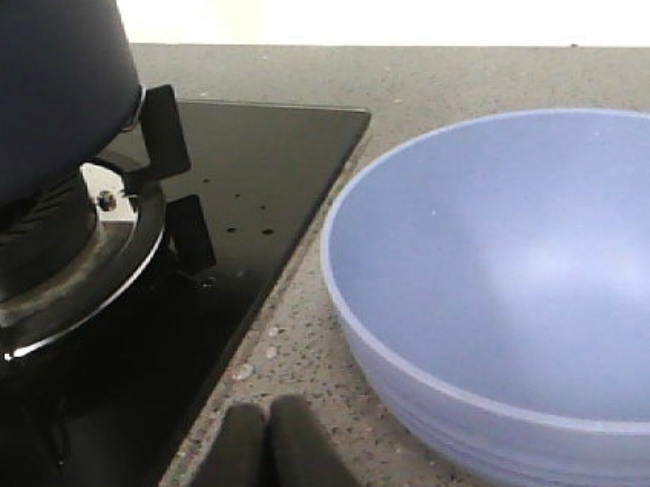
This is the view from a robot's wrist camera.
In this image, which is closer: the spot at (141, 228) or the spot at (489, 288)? The spot at (489, 288) is the nearer one.
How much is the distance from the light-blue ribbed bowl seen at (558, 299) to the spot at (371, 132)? That's roughly 177 mm.
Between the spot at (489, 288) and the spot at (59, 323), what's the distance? Somewhere around 178 mm.
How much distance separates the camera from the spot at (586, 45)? Roughly 496 mm.
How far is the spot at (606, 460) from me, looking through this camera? Its depth is about 178 mm.
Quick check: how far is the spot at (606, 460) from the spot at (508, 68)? About 343 mm apart.
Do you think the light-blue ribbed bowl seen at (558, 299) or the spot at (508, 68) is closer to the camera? The nearer one is the light-blue ribbed bowl seen at (558, 299).
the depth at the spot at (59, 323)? I'd say 310 mm.
